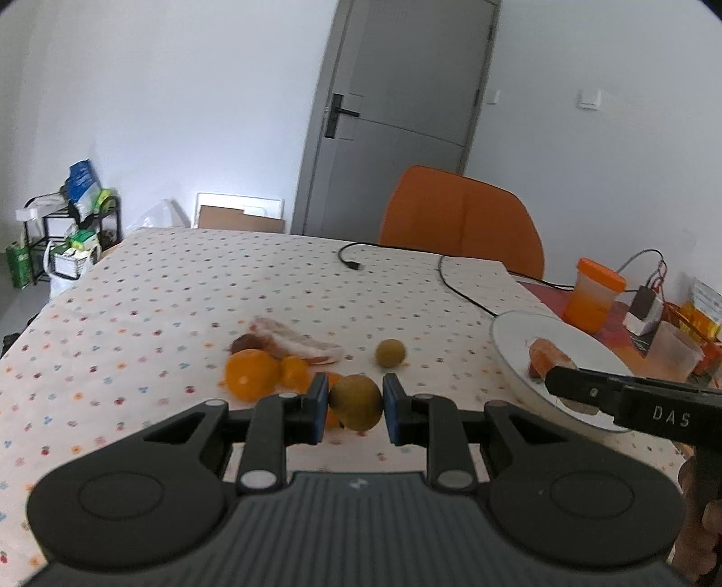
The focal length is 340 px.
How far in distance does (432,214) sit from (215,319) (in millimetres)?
612

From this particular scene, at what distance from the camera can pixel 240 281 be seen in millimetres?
382

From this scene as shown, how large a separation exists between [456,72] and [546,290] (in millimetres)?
1480

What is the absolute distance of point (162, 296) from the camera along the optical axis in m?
0.315

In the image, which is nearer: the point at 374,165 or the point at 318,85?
the point at 318,85

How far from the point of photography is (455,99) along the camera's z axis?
5.046 feet

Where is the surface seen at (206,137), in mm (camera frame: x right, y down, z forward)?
(-765, -823, 1417)

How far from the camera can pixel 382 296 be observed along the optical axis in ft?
1.387

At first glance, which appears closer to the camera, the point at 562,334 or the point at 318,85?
the point at 562,334

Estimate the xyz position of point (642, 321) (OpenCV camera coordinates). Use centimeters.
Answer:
(61.3, 4.3, 53.3)

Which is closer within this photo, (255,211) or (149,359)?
(149,359)

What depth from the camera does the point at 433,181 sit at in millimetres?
787

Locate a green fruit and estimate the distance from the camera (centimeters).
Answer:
(355, 402), 12.8 centimeters

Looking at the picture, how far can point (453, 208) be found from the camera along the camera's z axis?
814 mm

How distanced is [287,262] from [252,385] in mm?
270

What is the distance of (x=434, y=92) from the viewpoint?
1.506 m

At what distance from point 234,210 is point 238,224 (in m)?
0.078

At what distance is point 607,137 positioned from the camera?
804 millimetres
